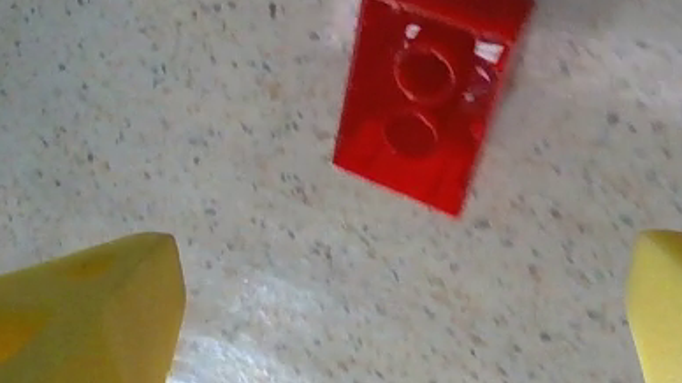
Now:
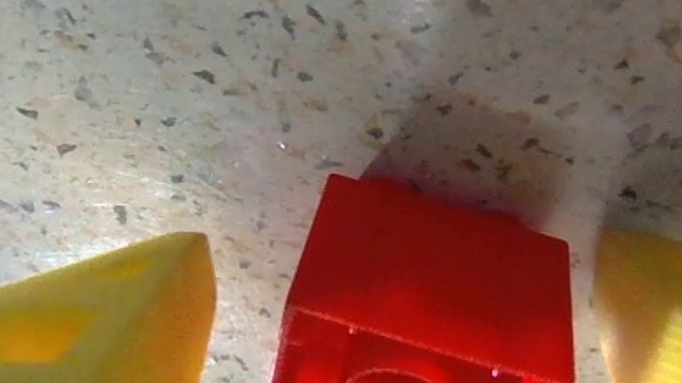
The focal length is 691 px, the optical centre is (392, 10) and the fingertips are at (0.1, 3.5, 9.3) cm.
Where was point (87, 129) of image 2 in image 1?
out of view
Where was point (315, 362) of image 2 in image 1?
[377, 49]
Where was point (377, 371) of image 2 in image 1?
[412, 52]
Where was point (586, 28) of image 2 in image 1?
out of view
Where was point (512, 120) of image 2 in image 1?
out of view
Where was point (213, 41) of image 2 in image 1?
out of view
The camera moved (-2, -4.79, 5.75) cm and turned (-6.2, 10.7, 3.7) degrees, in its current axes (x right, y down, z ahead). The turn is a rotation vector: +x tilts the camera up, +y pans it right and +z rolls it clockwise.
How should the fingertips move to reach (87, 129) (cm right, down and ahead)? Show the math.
Match in image 1: out of view, so can't triangulate
Estimated depth ≈ 9.9 cm
Right of the camera = (x - centre x) · depth / focal length = (87 - 392) · 9.9 / 691 = -4.4 cm
Down from the camera = (y - centre y) · depth / focal length = (129 - 10) · 9.9 / 691 = 1.7 cm
From the fingertips = (right, down, depth) - fingertips = (-4.4, 1.7, 9.9) - (0.1, 3.5, 9.3) = (-4.5, -1.8, 0.6) cm
Between the fingers? maybe
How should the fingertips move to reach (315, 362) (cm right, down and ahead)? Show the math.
Match in image 1: (377, 49)
Lens distortion: small
With the camera's turn undone = (377, 49) rotated by (6.2, -10.7, -3.7) degrees = (246, -21)
Shift in y = -21 - 362 = -383 px
Pixels from centre = -21 - 10 = -31 px
Depth = (focal length · move down - pixels from centre · move ahead) / shift = (691 · (-4.79) - (-31) · 5.75) / (-383) = (-3309.89 - (-178.25)) / (-383) = -3131.64 / (-383) = 8.2 cm
Right of the camera = (x - centre x) · depth / focal length = (315 - 392) · 8.2 / 691 = -0.9 cm
Down from the camera = (y - centre y) · depth / focal length = (362 - 10) · 8.2 / 691 = 4.2 cm
From the fingertips = (right, down, depth) - fingertips = (-0.9, 4.2, 8.2) - (0.1, 3.5, 9.3) = (-1.0, 0.7, -1.1) cm
Between the fingers? yes
